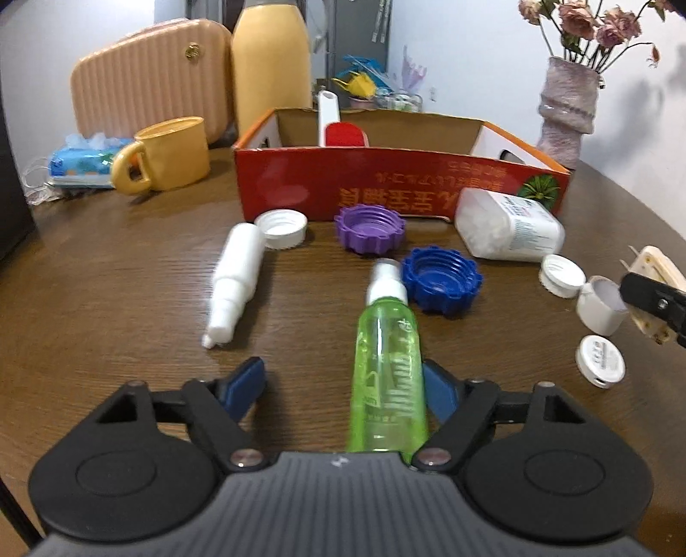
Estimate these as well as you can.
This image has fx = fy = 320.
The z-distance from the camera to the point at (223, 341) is 16.8 centimetres.
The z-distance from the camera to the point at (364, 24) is 219.5 centimetres.
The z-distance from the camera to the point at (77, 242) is 26.8 centimetres.
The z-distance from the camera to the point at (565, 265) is 22.4 centimetres.
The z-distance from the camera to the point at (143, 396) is 7.8 centimetres.
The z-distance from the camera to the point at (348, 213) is 25.8 centimetres.
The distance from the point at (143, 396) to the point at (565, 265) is 29.3 centimetres.
